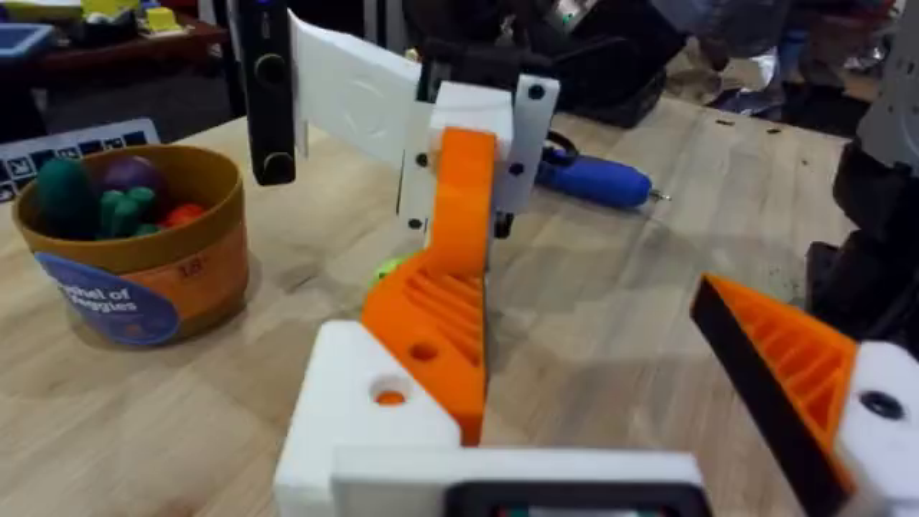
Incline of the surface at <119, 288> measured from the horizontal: 85 deg
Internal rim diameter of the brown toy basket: 13.0 cm
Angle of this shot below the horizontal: 36 deg
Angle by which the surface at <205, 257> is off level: 85 deg
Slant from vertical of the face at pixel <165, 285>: 6 deg
